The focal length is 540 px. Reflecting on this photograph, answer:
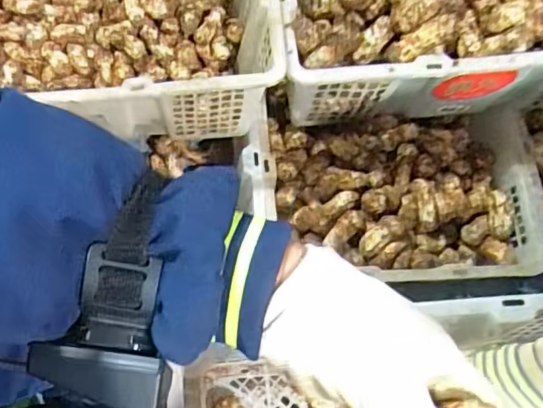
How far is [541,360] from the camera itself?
1.485ft

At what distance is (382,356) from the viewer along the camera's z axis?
0.873ft

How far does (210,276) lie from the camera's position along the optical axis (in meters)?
0.24

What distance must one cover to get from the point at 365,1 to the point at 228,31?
0.18 meters

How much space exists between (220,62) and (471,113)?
35.4 cm

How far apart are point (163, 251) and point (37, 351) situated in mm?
86

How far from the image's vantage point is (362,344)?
0.27 meters

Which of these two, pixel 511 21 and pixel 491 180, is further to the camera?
pixel 491 180

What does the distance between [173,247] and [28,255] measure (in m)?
0.07

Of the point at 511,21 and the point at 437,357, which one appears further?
the point at 511,21

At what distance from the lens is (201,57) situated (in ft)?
2.30

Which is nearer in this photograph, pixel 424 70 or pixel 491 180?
pixel 424 70

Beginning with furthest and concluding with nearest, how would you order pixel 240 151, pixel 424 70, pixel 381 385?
pixel 240 151 > pixel 424 70 > pixel 381 385

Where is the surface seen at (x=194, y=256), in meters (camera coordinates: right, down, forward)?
(-0.037, 0.025, 0.245)

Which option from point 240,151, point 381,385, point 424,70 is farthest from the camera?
point 240,151

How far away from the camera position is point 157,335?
257 mm

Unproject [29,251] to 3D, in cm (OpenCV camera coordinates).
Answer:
(-11.1, 2.2, 23.4)

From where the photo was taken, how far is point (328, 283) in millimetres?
265

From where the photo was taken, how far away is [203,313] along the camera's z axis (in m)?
0.25

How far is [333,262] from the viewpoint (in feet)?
0.89

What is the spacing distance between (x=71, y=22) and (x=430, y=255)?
558 mm

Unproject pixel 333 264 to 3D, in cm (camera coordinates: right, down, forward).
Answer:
(2.9, 3.0, 27.0)

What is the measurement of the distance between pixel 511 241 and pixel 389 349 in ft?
1.76
